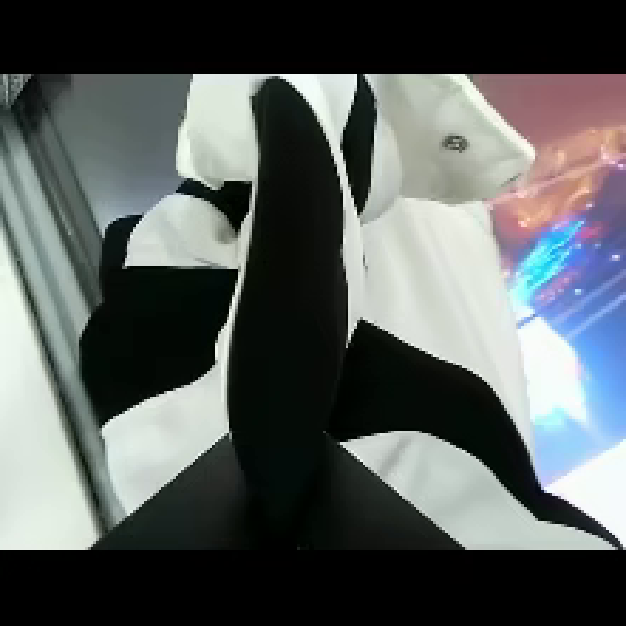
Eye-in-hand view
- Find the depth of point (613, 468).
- 39.0cm.
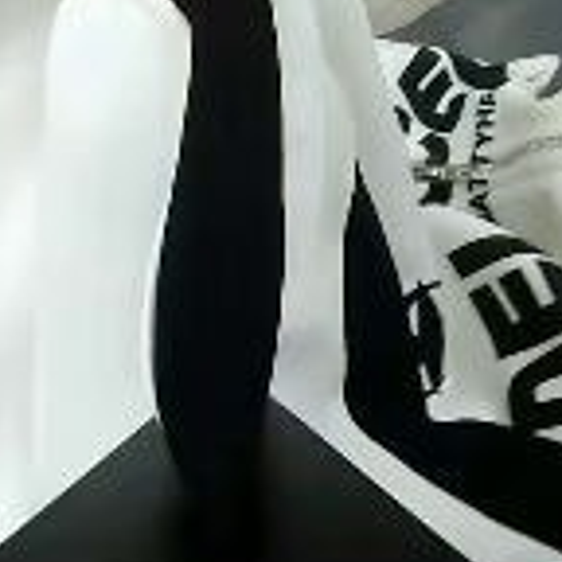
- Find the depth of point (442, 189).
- 35.8cm.
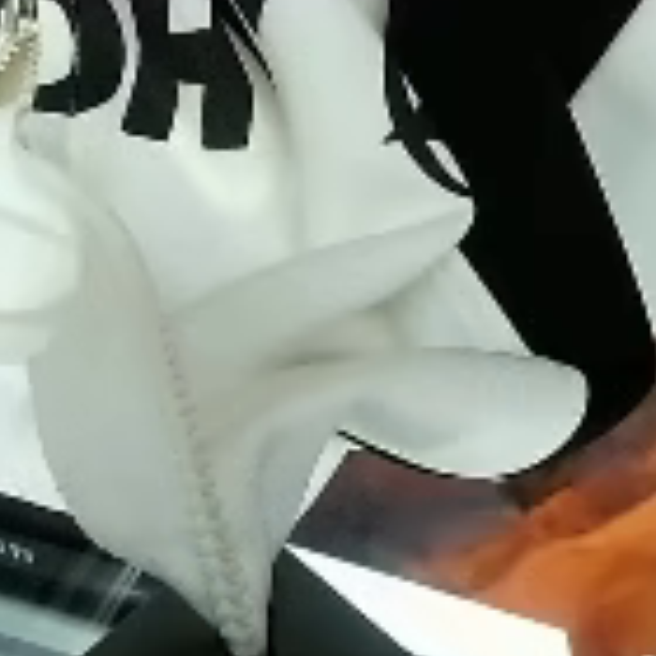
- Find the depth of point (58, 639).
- 35.3cm.
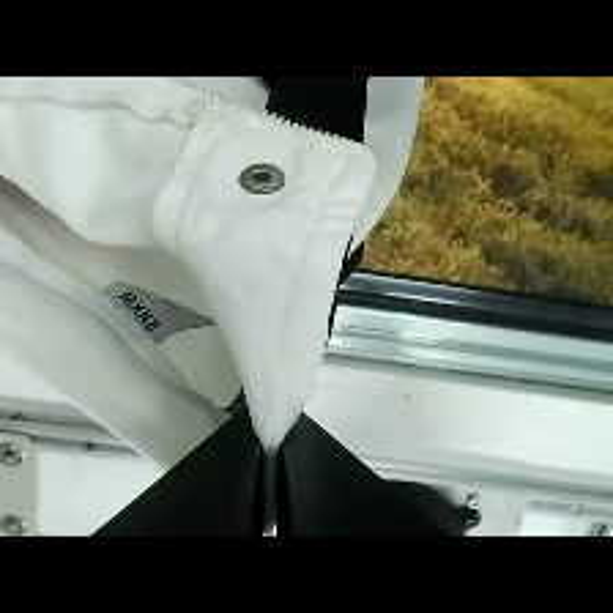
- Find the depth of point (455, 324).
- 43.4cm.
